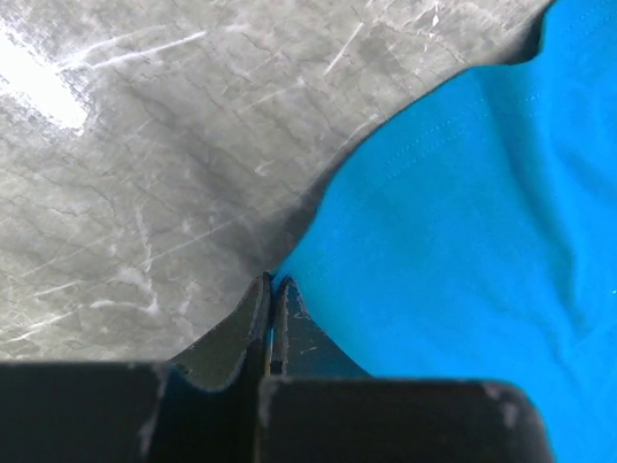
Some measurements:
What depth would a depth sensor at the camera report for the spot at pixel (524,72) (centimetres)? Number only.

16.7

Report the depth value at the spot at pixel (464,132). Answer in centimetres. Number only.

17.9

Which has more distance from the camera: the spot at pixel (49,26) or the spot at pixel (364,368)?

spot at pixel (364,368)

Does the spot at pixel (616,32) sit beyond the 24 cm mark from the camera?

no

